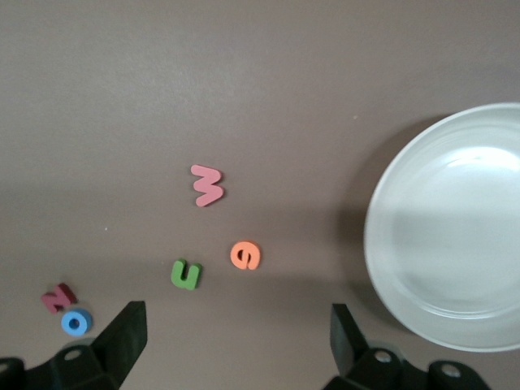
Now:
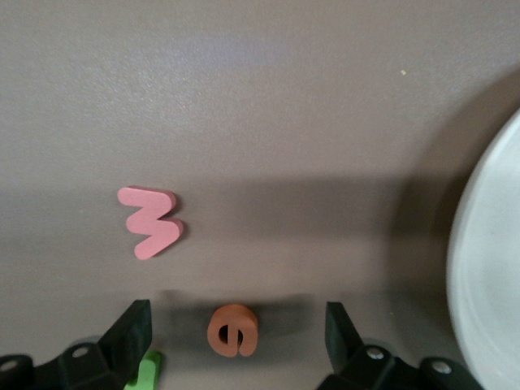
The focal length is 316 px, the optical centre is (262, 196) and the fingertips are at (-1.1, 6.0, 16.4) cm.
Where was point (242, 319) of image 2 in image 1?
[252, 248]
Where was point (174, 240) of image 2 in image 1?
[218, 197]
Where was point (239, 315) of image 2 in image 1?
[250, 244]
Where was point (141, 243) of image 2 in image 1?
[200, 197]
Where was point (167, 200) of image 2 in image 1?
[218, 174]
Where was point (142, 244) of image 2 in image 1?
[200, 198]
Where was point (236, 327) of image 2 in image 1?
[248, 252]
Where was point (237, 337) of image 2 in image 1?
[247, 257]
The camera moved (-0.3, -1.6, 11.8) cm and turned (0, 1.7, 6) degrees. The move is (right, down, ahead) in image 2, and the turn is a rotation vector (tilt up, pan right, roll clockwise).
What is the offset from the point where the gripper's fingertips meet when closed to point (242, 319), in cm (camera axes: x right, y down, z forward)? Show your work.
Same point in image 1: (252, 248)
Lens distortion: small
Without the rotation = (252, 248) rotated by (0, -1.7, -6) degrees = (248, 249)
Disparity in y = 249 - 319 = -70 px
Pixels from centre = 249 - 196 = 53 px
Depth = (focal length · move down - pixels from centre · move ahead) / disparity = (316 · (-1.6) - 53 · 11.8) / (-70) = (-505.6 - 625.4) / (-70) = -1131 / (-70) = 16.2 cm
Right of the camera = (x - centre x) · depth / focal length = (242 - 262) · 16.2 / 316 = -1.0 cm
Down from the camera = (y - centre y) · depth / focal length = (319 - 196) · 16.2 / 316 = 6.3 cm
Offset = (right, down, depth) - fingertips = (-1.0, 6.3, 16.2) - (-1.1, 6.0, 16.4) = (0.1, 0.3, -0.2) cm
Between the fingers? yes
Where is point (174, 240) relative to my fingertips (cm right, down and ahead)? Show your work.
Same point in image 1: (218, 197)
Lens distortion: small
Without the rotation = (218, 197) rotated by (0, -1.7, -6) degrees = (209, 202)
Disparity in y = 202 - 240 = -38 px
Pixels from centre = 202 - 196 = 6 px
Depth = (focal length · move down - pixels from centre · move ahead) / disparity = (316 · (-1.6) - 6 · 11.8) / (-38) = (-505.6 - 70.8) / (-38) = -576.4 / (-38) = 15.2 cm
Right of the camera = (x - centre x) · depth / focal length = (174 - 262) · 15.2 / 316 = -4.2 cm
Down from the camera = (y - centre y) · depth / focal length = (240 - 196) · 15.2 / 316 = 2.1 cm
Offset = (right, down, depth) - fingertips = (-4.2, 2.1, 15.2) - (-1.1, 6.0, 16.4) = (-3.1, -3.9, -1.2) cm
Between the fingers? no
